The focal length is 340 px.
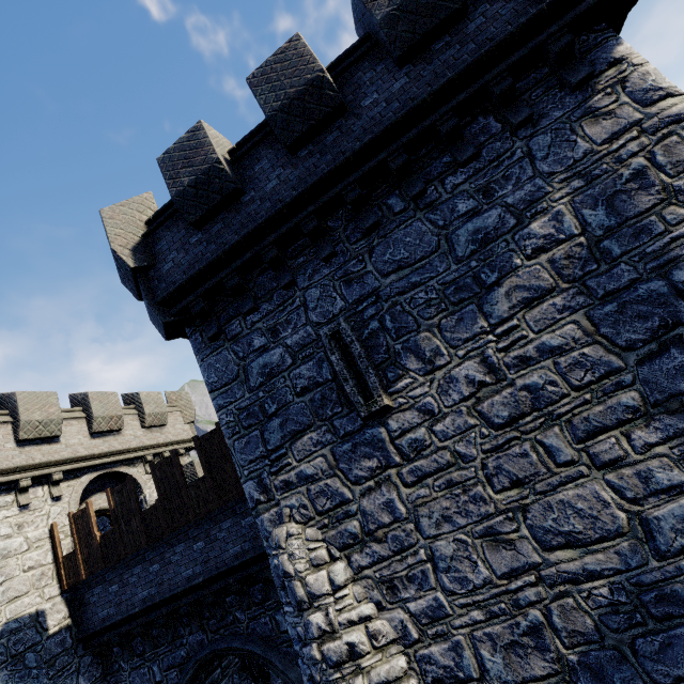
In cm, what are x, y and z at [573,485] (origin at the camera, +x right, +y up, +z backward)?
(332, -206, -491)

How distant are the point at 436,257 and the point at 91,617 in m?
15.3

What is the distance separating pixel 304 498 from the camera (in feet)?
20.6

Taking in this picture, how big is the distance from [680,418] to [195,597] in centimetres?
1222

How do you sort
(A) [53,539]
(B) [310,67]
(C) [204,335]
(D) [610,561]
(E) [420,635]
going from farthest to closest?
1. (A) [53,539]
2. (C) [204,335]
3. (B) [310,67]
4. (E) [420,635]
5. (D) [610,561]

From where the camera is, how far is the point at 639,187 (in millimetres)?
5129

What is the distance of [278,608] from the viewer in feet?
31.3

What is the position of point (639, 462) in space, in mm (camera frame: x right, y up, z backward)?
(4080, -1648, -4688)

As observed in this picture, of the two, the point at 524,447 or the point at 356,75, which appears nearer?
the point at 524,447

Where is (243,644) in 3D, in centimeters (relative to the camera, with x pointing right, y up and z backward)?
(-276, -847, -956)

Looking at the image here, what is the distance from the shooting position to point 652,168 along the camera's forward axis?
511cm

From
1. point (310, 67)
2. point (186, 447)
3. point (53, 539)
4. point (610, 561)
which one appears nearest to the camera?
point (610, 561)

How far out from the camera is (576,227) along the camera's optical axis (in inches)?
211

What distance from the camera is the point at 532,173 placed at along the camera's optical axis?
18.6ft

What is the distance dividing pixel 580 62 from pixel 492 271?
3639mm

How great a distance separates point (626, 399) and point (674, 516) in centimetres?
156

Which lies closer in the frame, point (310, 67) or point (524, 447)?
point (524, 447)

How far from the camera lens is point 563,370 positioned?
5145mm

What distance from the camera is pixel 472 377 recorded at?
5.57 metres

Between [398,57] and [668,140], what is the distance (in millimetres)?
4475

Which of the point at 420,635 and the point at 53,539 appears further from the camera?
the point at 53,539

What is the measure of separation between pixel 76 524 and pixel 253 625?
7.08 meters

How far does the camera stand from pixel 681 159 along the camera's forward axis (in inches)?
197
